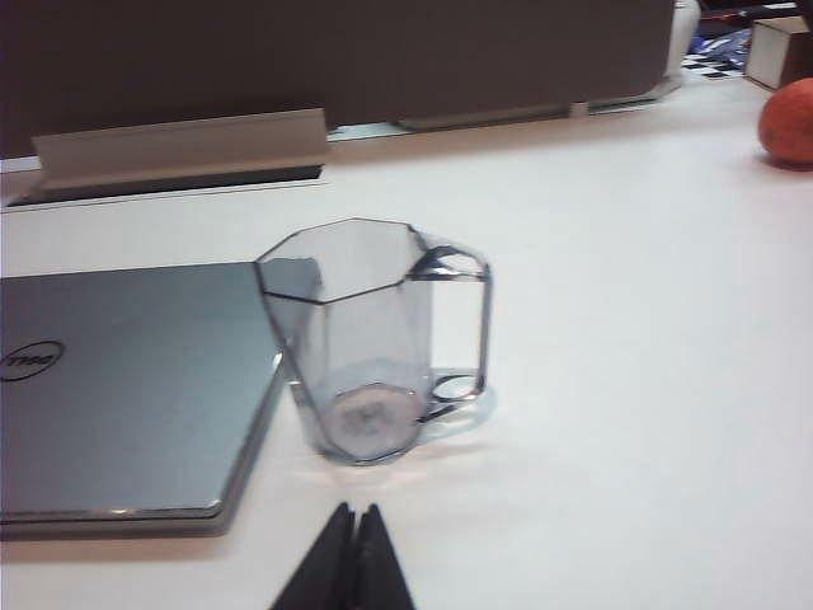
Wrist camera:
What is the depth gap between the gripper fingertips and the laptop, along the approach direction only? 203 millimetres
How far do the fingertips need to slide left or right to match up with the laptop? Left by 155 millimetres
